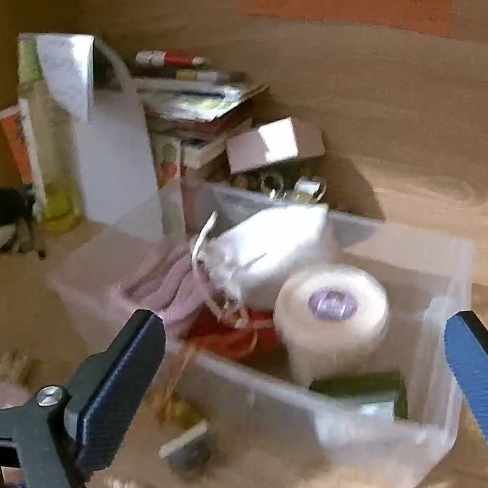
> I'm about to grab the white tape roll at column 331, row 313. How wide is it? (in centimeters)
That'd be about 6.6 centimetres.
